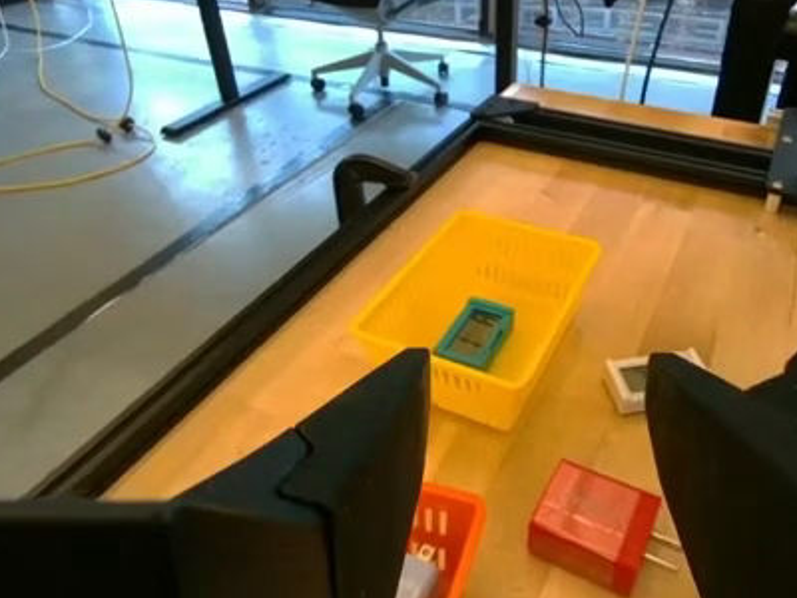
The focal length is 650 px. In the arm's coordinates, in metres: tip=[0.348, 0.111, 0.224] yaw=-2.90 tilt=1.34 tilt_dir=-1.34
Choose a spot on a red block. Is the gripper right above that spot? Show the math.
Red block: at (594, 519)
Going straight down, the gripper lands: below the picture
Gap right in the picture ≈ 0.052 m
Gap up in the picture ≈ 0.115 m
Picture right, in the arm's axes = (cos(yaw), sin(yaw)) = (cos(-2.90), sin(-2.90)) = (-0.971, -0.239)
Picture up, in the arm's axes = (-sin(yaw), cos(yaw)) = (0.239, -0.971)
Move = gap right × picture right + gap up × picture up = 0.052 × (-0.971, -0.239) + 0.115 × (0.239, -0.971) = (-0.023, -0.124) m
Goal = tip + move = (0.348, 0.111) + (-0.023, -0.124) = (0.325, -0.013) m
Length of the move = √((-0.023)² + (-0.124)²) = 0.126 m
Lined up (within 0.02 m)? 0.126 ≥ 0.02, so no
